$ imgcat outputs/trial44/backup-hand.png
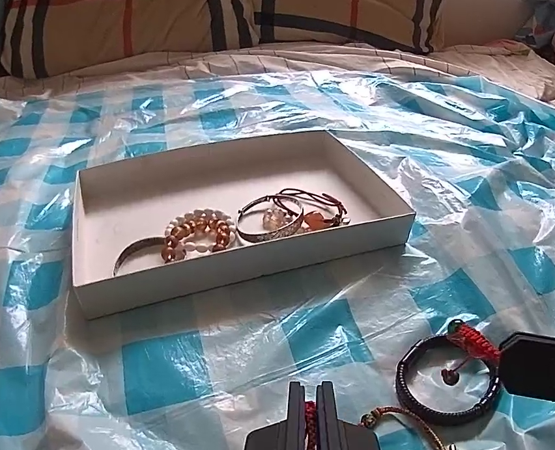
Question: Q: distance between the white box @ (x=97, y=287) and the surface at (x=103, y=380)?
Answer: approximately 6.6cm

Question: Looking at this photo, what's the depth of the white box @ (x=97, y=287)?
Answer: approximately 26.1cm

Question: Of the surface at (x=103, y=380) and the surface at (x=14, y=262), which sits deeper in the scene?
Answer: the surface at (x=14, y=262)

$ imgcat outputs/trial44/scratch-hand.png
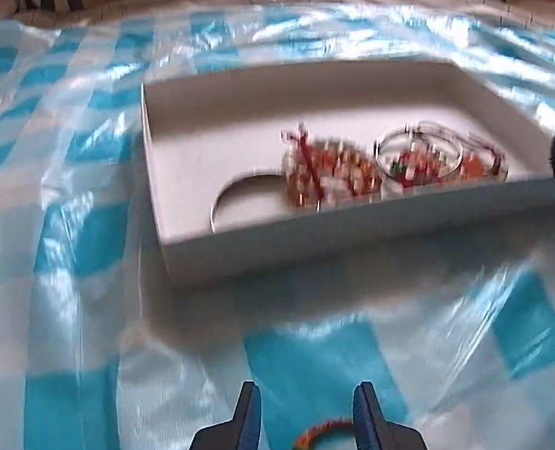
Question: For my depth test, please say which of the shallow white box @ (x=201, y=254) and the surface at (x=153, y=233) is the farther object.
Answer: the surface at (x=153, y=233)

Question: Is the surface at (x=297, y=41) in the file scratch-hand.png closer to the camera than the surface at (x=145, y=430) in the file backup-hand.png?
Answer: no

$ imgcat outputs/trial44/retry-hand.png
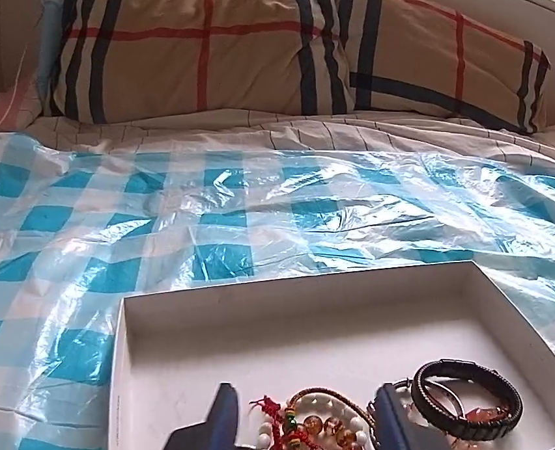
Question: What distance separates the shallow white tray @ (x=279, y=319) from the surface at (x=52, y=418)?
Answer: approximately 17.9cm

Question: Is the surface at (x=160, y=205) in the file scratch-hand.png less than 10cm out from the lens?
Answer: no

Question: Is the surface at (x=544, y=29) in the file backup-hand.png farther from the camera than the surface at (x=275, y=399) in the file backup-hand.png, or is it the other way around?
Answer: the surface at (x=544, y=29) in the file backup-hand.png

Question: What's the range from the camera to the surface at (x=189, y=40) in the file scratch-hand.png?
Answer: approximately 51.5cm

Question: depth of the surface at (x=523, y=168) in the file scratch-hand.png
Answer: approximately 27.9cm

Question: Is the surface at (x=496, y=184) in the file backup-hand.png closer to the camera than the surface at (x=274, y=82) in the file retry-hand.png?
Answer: yes

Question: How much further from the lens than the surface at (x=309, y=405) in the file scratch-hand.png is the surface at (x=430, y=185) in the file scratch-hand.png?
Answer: approximately 9.4cm

